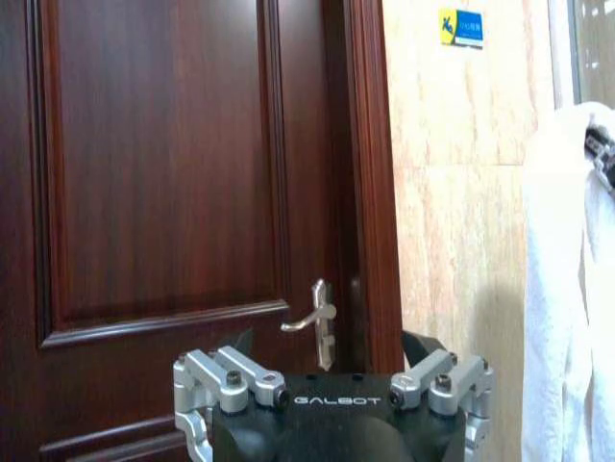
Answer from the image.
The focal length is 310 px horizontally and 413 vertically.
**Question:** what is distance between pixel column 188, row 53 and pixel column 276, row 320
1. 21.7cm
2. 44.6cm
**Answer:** 2

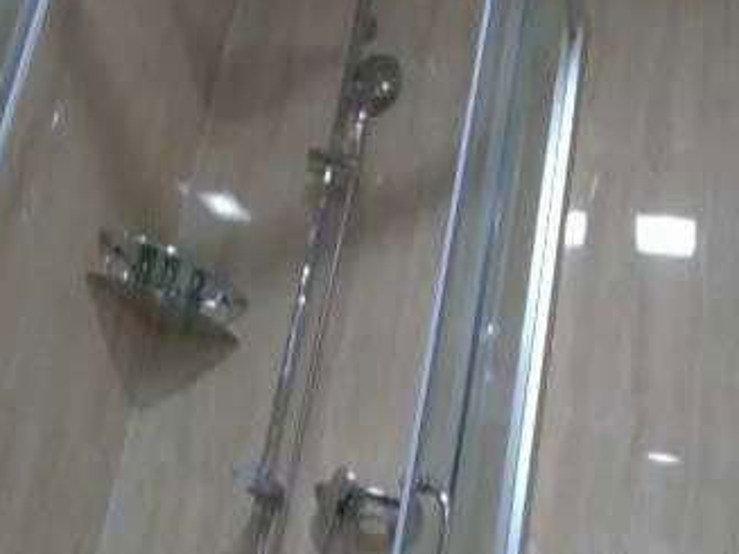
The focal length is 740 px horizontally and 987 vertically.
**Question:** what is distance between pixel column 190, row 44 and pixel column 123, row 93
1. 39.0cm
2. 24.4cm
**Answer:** 2

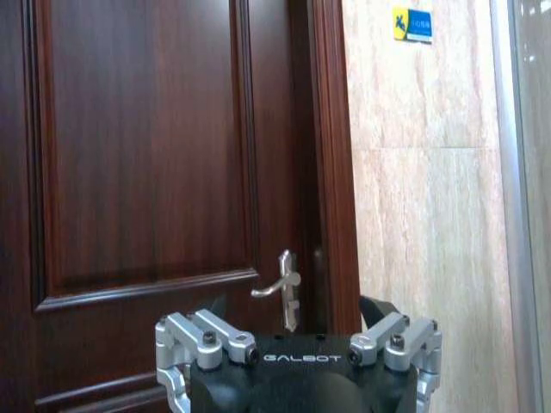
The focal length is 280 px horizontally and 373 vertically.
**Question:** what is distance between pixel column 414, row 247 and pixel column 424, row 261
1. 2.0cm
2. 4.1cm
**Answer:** 2

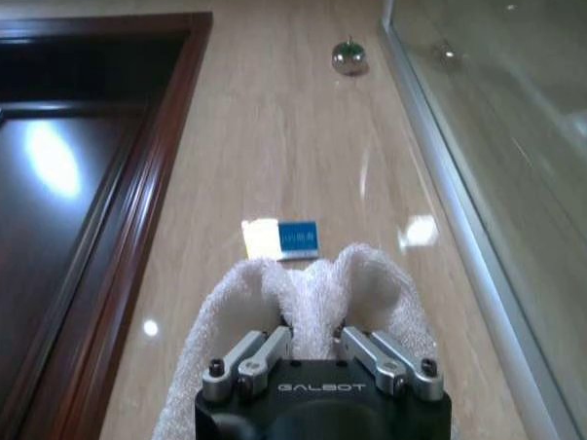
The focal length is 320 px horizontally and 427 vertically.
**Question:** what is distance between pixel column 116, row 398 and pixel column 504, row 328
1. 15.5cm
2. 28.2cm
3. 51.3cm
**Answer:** 3

